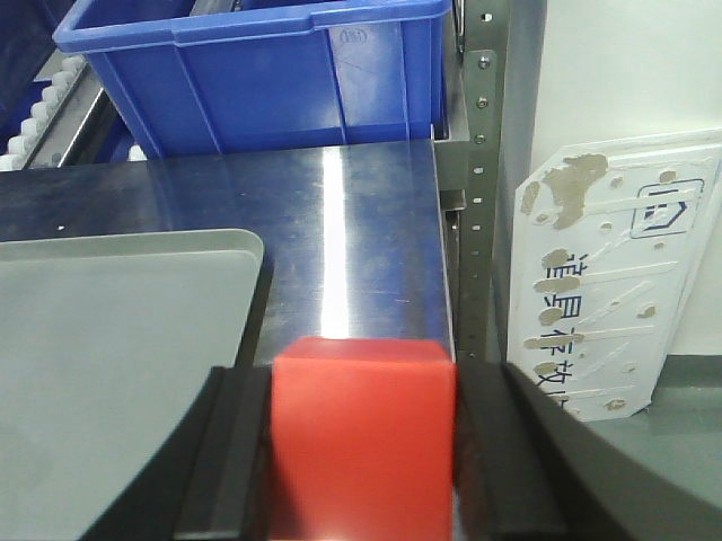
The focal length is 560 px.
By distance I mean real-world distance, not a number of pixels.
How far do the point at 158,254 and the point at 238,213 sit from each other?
3.05 inches

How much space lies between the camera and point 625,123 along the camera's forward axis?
2.660 feet

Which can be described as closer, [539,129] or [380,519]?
[380,519]

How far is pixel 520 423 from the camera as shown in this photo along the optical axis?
9.3 centimetres

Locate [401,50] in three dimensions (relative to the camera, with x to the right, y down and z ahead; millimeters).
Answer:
(36, -182, 509)

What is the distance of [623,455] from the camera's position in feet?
0.258

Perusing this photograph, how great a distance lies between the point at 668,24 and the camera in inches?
28.36

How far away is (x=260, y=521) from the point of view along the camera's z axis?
0.279ft

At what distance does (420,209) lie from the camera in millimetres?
486

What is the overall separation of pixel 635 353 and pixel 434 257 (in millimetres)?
819

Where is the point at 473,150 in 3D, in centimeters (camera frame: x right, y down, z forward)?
(14.7, -13.3, 73.8)

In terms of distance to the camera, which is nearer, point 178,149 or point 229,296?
point 229,296

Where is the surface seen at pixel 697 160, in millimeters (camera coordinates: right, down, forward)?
(485, -131, 818)

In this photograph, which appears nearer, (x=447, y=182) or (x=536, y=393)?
(x=536, y=393)

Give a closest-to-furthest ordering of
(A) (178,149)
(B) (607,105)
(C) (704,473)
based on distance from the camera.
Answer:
(A) (178,149)
(B) (607,105)
(C) (704,473)

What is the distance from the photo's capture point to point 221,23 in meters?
0.483

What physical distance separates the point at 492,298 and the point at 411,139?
1.887 feet

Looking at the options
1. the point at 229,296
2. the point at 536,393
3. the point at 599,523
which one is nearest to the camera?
the point at 599,523

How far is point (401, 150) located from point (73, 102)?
0.463 m

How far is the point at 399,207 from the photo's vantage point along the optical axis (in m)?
0.489

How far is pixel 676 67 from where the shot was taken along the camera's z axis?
29.69 inches

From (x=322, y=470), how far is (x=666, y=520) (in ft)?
0.179
